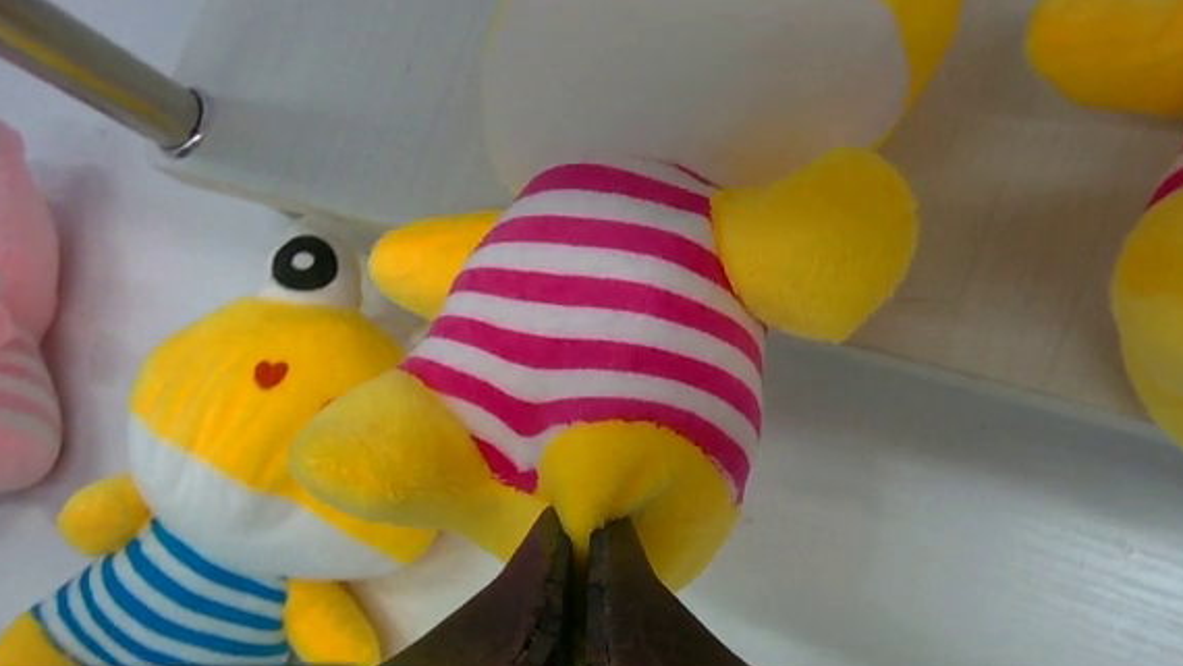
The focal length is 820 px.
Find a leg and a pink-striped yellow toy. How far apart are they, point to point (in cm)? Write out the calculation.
Leg: at (604, 474), depth ≈ 13.9 cm
Pink-striped yellow toy: at (702, 75), depth ≈ 16.5 cm
Offset across the image ≈ 8.1 cm
Depth offset = 16.5 − 13.9 = 2.6 cm
Distance = √(offset across the image² + depth offset²) = √(8.1² + 2.6²) = 8.5 cm
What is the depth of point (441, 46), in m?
0.28
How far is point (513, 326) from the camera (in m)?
0.16
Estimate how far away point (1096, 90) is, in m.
0.16
